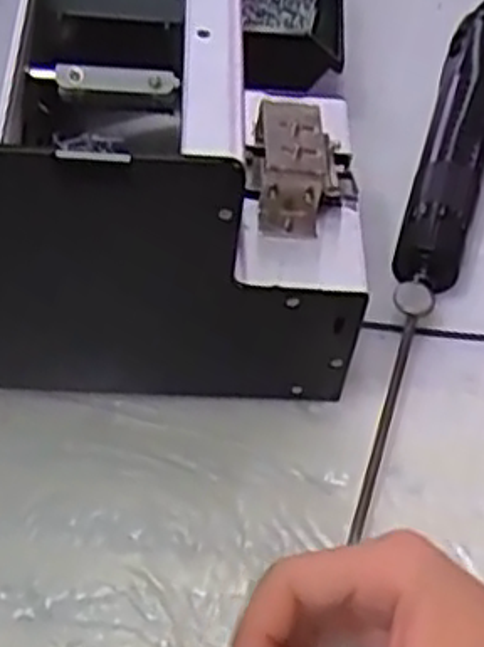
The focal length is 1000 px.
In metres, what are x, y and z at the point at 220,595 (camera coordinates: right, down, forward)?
(-0.008, 0.108, 0.396)

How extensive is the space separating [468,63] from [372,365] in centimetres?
20.4

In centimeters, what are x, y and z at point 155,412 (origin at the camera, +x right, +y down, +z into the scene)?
(-3.8, 4.0, 44.7)

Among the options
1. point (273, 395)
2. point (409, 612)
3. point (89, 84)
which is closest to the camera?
point (409, 612)

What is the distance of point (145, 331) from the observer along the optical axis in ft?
1.380

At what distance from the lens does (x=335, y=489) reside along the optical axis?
42.9 centimetres

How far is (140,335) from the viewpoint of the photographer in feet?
1.385

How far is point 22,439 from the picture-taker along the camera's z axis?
434 mm

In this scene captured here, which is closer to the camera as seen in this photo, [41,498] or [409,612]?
[409,612]

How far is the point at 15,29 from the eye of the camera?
38.5cm

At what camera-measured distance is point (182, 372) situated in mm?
441

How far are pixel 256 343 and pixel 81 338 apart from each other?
0.073 meters

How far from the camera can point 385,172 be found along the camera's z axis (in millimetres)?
559

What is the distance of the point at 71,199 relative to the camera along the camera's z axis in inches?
14.03

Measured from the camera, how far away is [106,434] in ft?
1.437

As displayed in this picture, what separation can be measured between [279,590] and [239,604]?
0.069 meters

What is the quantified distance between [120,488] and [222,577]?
2.30 inches

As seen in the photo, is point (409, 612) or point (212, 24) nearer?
point (409, 612)

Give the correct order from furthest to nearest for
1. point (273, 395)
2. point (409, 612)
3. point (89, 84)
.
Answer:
point (273, 395), point (89, 84), point (409, 612)

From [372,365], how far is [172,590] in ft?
0.479

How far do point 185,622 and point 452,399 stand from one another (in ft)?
0.537

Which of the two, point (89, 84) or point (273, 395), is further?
point (273, 395)

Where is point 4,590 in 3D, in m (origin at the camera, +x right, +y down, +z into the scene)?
(-0.093, 0.105, 0.392)
